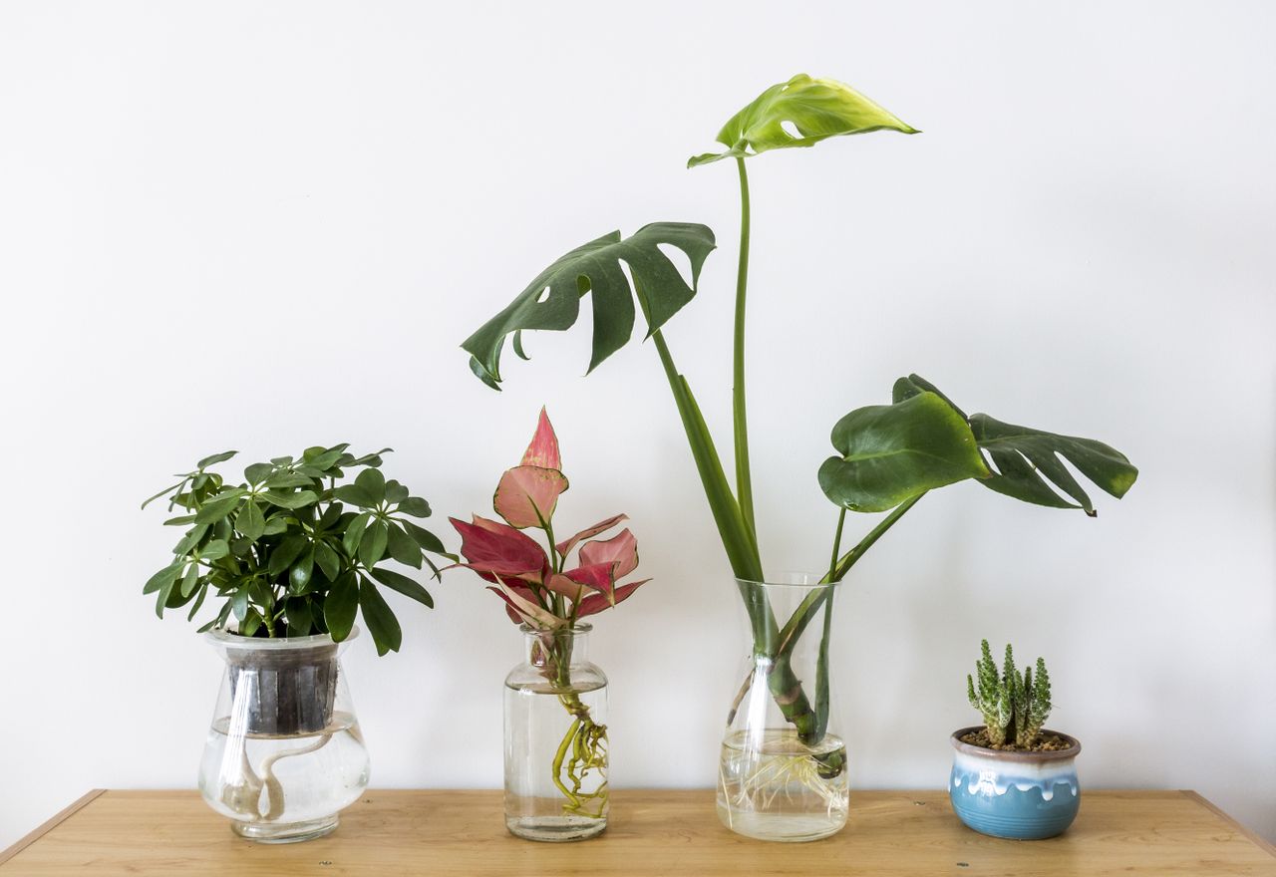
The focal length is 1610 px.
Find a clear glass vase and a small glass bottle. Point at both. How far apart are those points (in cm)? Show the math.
Clear glass vase: at (784, 720), depth ≈ 121.9 cm
Small glass bottle: at (556, 738), depth ≈ 122.9 cm
Offset in the image plane ≈ 17.4 cm
Depth offset = 122.9 - 121.9 = 1.0 cm
Total distance = √(offset in the image plane² + depth offset²) = √(17.4² + 1.0²) = 17.4 cm
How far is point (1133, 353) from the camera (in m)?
1.36
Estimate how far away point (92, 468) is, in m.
1.36
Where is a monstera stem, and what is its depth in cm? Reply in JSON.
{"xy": [739, 369], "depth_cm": 123.0}
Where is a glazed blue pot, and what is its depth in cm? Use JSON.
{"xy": [1015, 789], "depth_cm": 120.4}
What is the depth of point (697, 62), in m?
1.35
